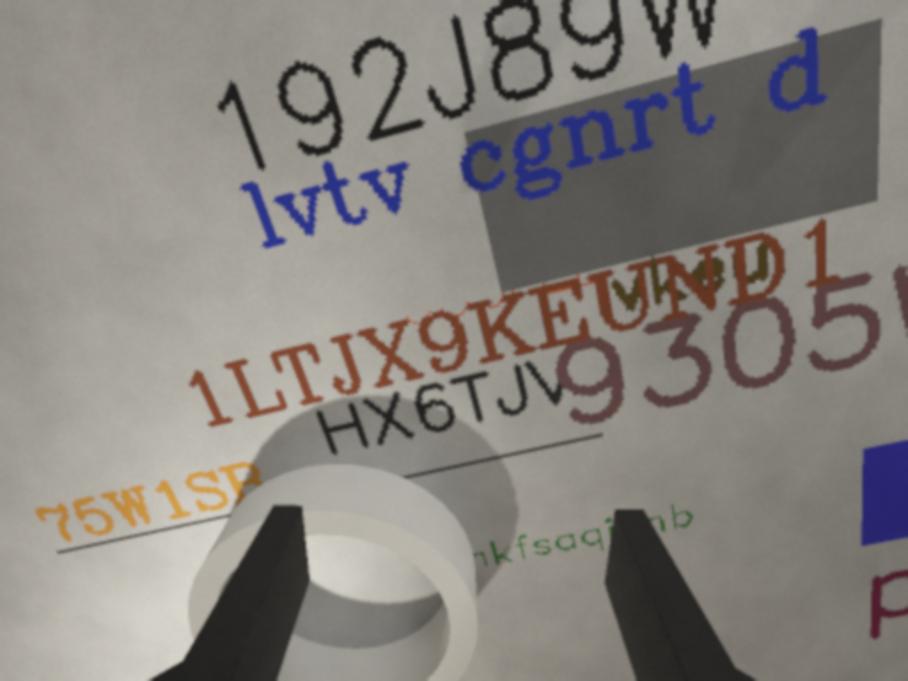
### How much further along its pointing direction must the tool tip go to reach the level of the roll of tape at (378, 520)? Measure in inches.
1.6 inches.

### The spot at (107, 348): offset from the fingertips, in the hand frame? Measure in inches.
4.2 inches to the left / 0.7 inches up / 2.6 inches forward.

### How far ahead, along the approach direction, is the spot at (119, 52) from the gripper fingers? Measure in inches.
2.6 inches.

### What distance along the pointing axis separates the jaws from the spot at (788, 192)? Measure in inches.
2.6 inches.

### Is the roll of tape sitting left or right of the fingertips?
Left.

### Should the TCP slide left or right to align with the spot at (119, 52)?
Left.

